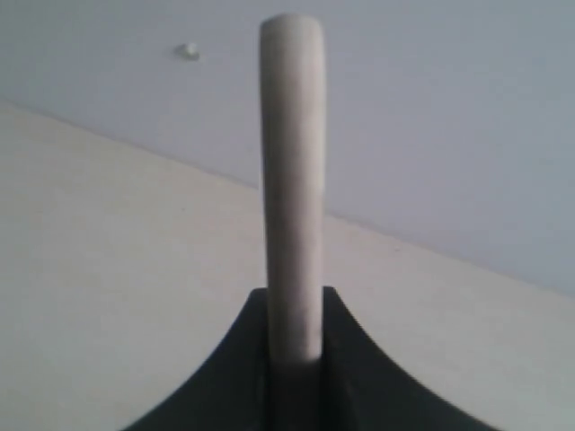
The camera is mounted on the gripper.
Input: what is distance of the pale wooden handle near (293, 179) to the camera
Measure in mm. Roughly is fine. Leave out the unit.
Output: 74
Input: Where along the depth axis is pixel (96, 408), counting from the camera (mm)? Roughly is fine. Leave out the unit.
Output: 283
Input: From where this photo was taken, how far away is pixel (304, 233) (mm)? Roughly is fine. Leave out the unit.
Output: 78
